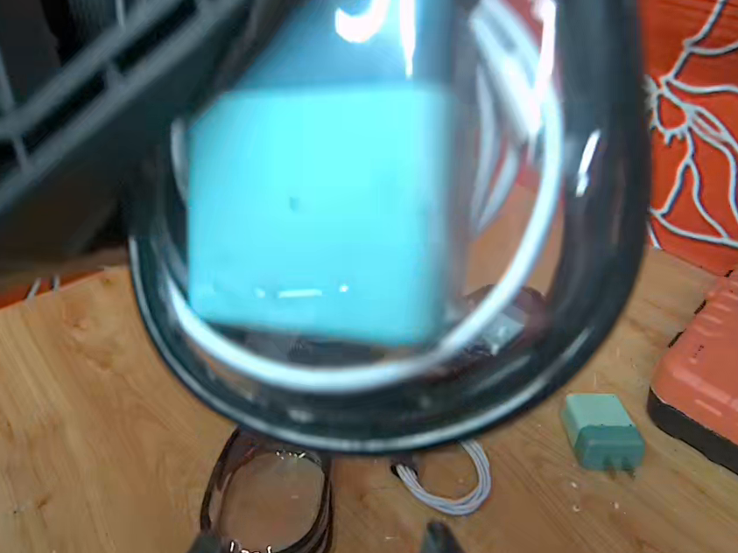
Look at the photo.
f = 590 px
Input: Along the viewing direction, how far away is the teal plug at (607,444) in cm? Reply in plain English.
Output: The image puts the teal plug at (607,444) at a depth of 40.0 centimeters.
Input: Is the teal plug at (607,444)'s width bigger than 3 centimeters? True or false?
Output: true
